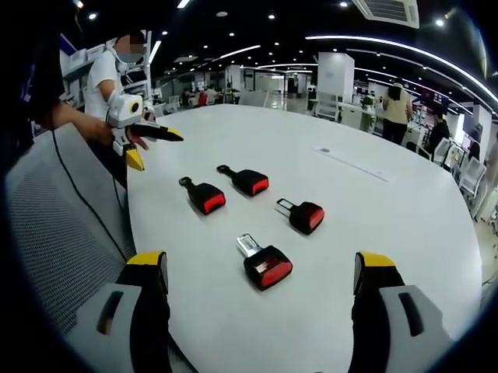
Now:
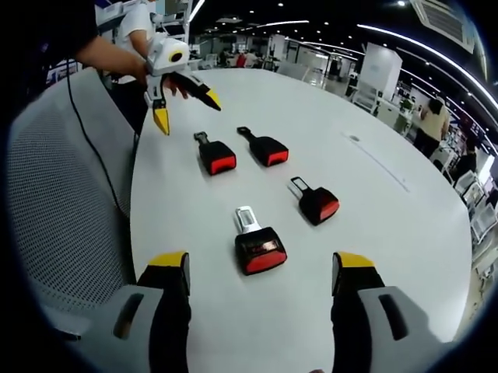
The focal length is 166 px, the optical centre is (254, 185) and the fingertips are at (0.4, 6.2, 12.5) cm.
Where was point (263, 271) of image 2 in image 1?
[276, 283]
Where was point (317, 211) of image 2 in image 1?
[307, 222]
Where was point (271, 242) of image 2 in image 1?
[276, 256]
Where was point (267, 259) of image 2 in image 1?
[276, 271]
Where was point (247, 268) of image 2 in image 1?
[261, 284]
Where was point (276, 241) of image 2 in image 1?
[280, 255]
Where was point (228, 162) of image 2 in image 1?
[218, 199]
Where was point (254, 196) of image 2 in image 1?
[248, 224]
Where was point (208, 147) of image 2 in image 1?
[196, 190]
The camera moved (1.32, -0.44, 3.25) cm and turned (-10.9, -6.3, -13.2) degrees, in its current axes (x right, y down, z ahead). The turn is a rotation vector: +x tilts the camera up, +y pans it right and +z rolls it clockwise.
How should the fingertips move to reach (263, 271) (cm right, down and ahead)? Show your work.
In image 1: (276, 283)
Lens distortion: too large to triangulate
Estimated depth ≈ 18.0 cm
Right of the camera ≈ 1.1 cm
Down from the camera ≈ 10.4 cm
Offset = (right, down, depth) - fingertips = (1.1, 10.4, 18.0) - (0.4, 6.2, 12.5) = (0.7, 4.2, 5.5) cm
Would closing now pinch that exact spot? no
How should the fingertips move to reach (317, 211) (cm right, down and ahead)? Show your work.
In image 1: (307, 222)
Lens distortion: small
Corrected for the turn = (307, 222) rotated by (10.9, 6.3, 13.2) degrees = (319, 204)
Parallax in y = 204 - 211 = -7 px, too small to triangulate
Estimated depth ≈ 22.2 cm
Right of the camera ≈ 9.0 cm
Down from the camera ≈ 3.7 cm
Offset = (right, down, depth) - fingertips = (9.0, 3.7, 22.2) - (0.4, 6.2, 12.5) = (8.6, -2.5, 9.7) cm
Would closing now pinch that exact spot? no
